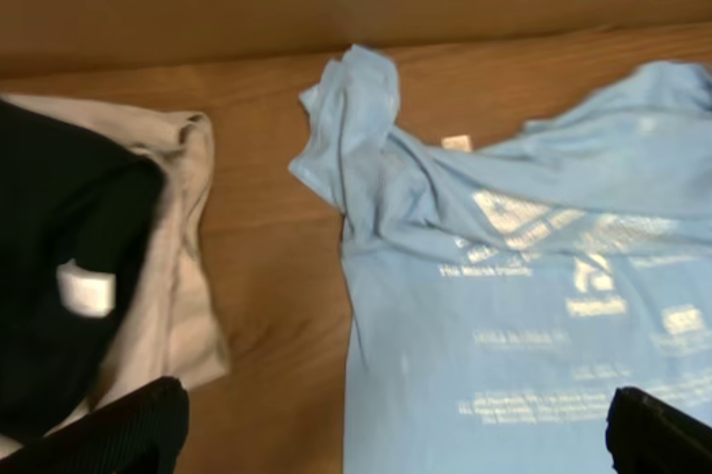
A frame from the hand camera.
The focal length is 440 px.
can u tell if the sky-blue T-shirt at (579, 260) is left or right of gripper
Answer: right
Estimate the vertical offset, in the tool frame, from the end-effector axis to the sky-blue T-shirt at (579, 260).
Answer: down 127 mm
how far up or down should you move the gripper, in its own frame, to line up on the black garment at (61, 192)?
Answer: down 25 mm
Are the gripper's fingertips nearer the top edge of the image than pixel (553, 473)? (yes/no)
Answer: yes
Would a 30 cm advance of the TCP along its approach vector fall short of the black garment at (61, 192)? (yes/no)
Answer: no
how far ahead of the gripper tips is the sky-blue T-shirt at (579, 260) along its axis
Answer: 304 mm
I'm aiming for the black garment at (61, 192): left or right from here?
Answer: left
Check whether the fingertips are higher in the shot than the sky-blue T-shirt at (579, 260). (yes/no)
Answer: no
